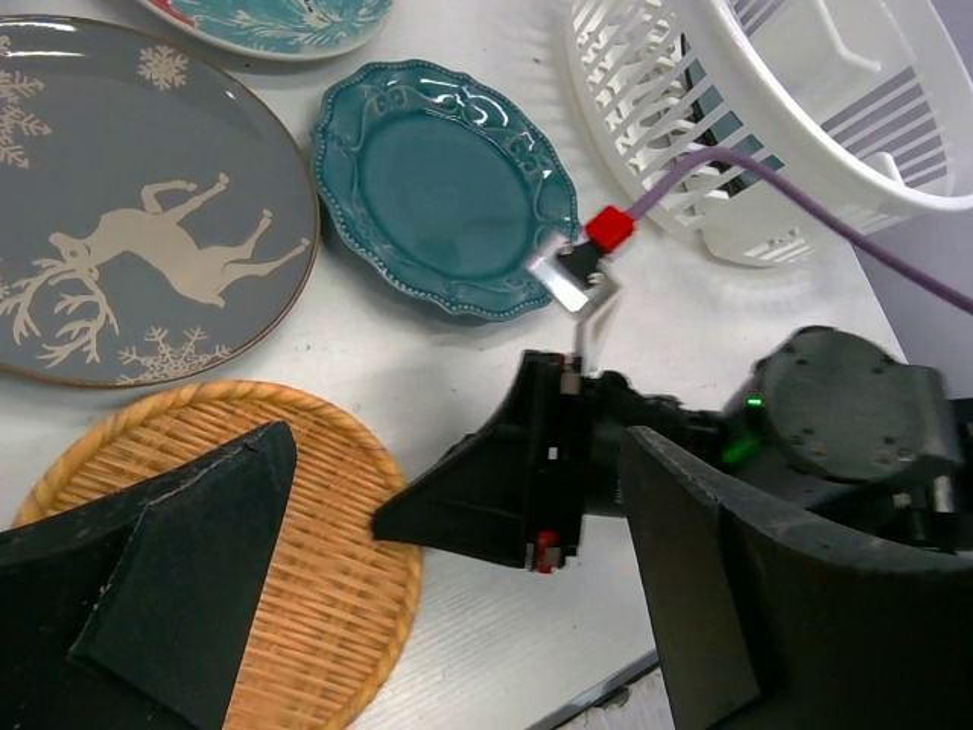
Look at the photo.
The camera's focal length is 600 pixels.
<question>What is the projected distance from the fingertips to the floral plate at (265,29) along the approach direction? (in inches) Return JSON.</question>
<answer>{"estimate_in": 13.3}</answer>
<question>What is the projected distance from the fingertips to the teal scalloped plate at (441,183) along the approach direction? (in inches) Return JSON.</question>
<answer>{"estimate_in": 11.5}</answer>
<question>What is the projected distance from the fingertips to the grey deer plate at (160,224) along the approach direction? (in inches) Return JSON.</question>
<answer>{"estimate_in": 7.3}</answer>
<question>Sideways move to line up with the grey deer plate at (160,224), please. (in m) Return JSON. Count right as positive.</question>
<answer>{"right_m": -0.168}</answer>
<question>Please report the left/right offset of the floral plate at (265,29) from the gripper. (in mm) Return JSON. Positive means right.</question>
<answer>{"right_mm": -136}</answer>
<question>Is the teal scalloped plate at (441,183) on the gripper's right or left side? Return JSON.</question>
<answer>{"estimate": "left"}</answer>
